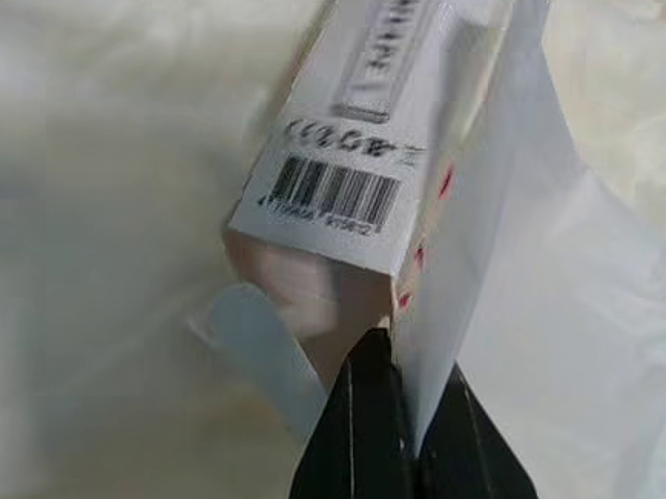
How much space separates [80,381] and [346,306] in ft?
0.159

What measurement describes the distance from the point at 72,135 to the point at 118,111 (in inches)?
0.42

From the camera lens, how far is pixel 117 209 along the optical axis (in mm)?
117

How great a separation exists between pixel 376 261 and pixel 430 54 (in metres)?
0.052

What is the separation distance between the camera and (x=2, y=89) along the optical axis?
113mm

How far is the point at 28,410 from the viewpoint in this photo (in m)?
0.103

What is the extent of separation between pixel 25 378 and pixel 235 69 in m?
0.076

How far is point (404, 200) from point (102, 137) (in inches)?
2.35

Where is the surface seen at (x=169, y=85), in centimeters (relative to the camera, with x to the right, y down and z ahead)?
(-3.4, -3.4, 13.0)

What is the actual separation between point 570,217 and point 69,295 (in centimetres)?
11.5

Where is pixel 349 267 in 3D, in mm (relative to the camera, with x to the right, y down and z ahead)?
(3, 3, 98)

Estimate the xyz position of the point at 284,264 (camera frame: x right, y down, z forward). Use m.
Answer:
(-0.008, 0.003, 0.103)

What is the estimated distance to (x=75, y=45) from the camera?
0.396 ft

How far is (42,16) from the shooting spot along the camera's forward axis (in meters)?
0.118

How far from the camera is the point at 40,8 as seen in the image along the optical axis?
0.385 feet

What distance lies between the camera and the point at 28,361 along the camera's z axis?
0.340 ft

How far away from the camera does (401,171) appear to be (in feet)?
0.367

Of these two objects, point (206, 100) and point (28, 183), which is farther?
point (206, 100)

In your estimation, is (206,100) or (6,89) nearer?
(6,89)

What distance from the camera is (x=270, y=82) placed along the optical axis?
14.2 cm
